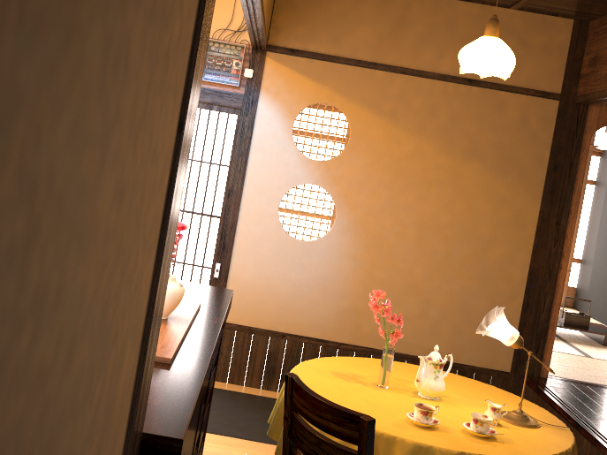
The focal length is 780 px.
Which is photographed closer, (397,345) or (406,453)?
(406,453)

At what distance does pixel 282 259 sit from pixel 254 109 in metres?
1.11

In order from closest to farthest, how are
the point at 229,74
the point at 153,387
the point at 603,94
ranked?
the point at 153,387, the point at 603,94, the point at 229,74

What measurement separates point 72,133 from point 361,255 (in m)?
4.96

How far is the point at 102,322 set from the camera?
1.24 meters

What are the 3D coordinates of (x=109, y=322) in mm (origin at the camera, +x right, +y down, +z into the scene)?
(-323, 157, 1300)

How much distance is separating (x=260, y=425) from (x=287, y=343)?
0.86 m

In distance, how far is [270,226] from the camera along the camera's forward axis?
18.8 ft

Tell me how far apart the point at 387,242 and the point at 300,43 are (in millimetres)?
1576

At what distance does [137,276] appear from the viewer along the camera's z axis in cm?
152

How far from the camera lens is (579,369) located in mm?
6429

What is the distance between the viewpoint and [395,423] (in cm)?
334

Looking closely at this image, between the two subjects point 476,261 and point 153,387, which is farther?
point 476,261

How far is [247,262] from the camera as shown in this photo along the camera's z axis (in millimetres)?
5746

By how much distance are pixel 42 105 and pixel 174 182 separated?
100 centimetres

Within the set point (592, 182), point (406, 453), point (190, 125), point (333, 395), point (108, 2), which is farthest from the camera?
point (592, 182)

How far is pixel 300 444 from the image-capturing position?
107 inches

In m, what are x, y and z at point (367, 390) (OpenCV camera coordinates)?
(0.29, 0.76, 3.74)

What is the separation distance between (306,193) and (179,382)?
46.4ft

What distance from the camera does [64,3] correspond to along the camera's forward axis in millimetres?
737

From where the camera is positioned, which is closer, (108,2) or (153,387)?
(108,2)

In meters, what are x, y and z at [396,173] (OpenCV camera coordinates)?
(0.67, -0.39, 5.72)

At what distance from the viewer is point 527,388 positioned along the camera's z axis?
18.9 feet
